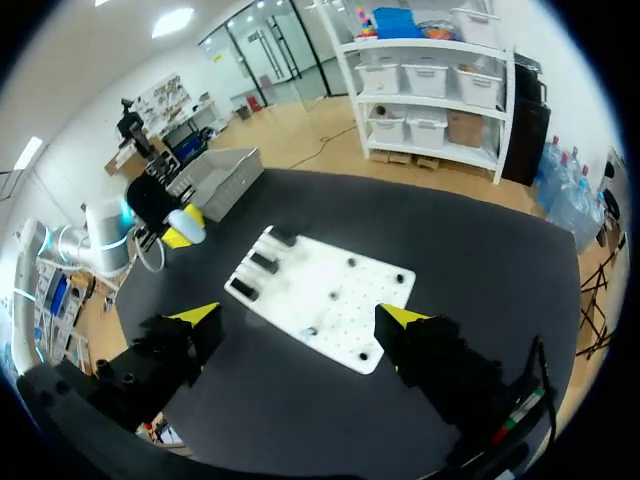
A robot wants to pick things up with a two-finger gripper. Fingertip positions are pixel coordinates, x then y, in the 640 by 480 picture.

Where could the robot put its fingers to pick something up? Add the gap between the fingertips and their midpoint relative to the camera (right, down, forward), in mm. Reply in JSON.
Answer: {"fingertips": [[243, 301], [255, 283]], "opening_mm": 40, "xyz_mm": [-102, 103, 351]}

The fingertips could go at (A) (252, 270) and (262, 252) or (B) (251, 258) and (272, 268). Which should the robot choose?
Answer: A

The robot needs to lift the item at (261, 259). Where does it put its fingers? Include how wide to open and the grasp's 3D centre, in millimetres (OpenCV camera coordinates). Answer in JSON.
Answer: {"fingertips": [[261, 275], [274, 257]], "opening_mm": 40, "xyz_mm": [-70, 58, 369]}

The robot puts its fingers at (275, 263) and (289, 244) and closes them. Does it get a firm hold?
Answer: No

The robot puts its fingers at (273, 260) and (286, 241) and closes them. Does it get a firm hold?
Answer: No

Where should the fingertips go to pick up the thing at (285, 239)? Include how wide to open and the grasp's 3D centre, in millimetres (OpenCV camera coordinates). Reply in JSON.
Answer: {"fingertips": [[277, 254], [292, 227]], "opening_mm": 63, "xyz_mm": [-41, 13, 391]}

